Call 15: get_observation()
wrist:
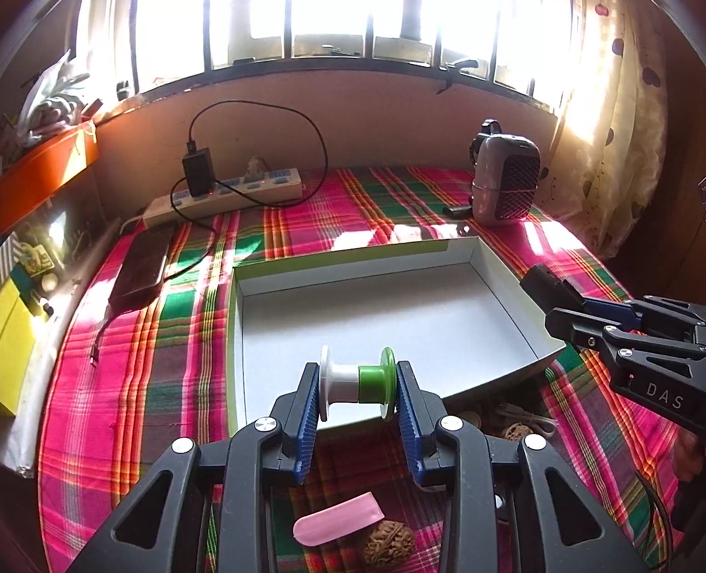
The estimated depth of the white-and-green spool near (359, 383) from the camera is 4 inches.
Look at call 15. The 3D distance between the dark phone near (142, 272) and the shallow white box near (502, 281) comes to 15 inches.
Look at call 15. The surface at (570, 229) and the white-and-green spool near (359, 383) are 32 inches apart.
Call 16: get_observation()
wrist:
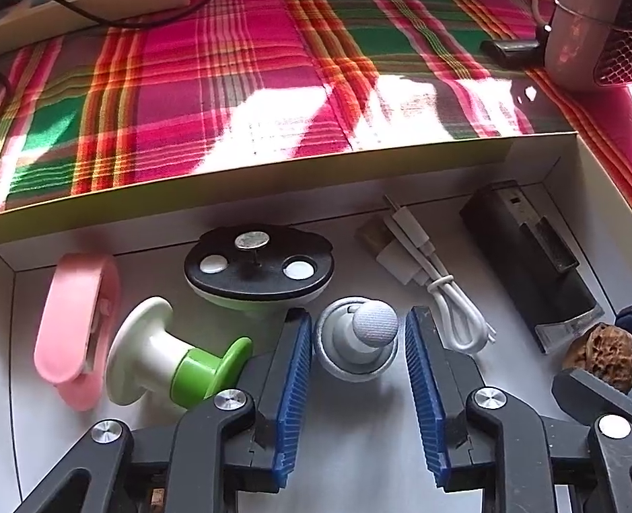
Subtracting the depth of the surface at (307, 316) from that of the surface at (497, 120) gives 3 inches.
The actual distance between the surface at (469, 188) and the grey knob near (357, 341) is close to 3 inches.
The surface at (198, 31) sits 9 inches from the camera.
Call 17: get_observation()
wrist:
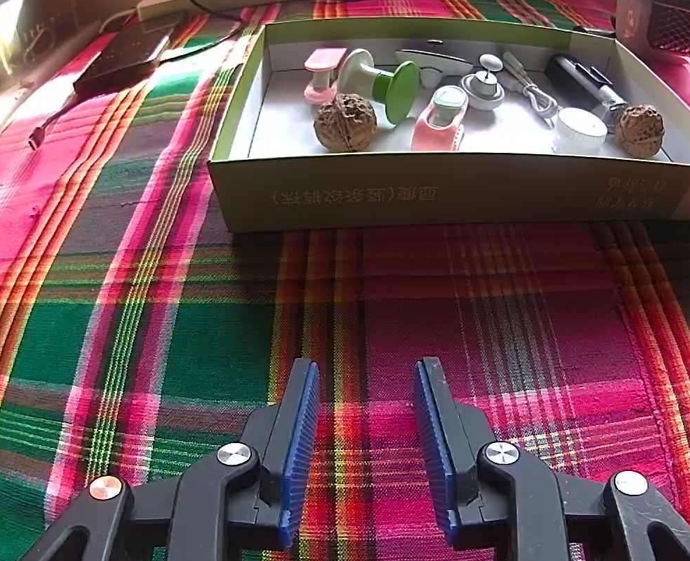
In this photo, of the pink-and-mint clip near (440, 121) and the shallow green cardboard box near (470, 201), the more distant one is the pink-and-mint clip.
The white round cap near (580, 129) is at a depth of 7 inches.
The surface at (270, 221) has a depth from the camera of 6 inches.
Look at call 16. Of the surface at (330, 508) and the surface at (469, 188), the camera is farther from the surface at (469, 188).
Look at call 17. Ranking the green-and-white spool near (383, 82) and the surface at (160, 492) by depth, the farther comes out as the green-and-white spool near (383, 82).
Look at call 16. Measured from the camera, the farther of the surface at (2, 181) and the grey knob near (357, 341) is the surface at (2, 181).
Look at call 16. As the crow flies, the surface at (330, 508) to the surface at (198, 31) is 10 inches.
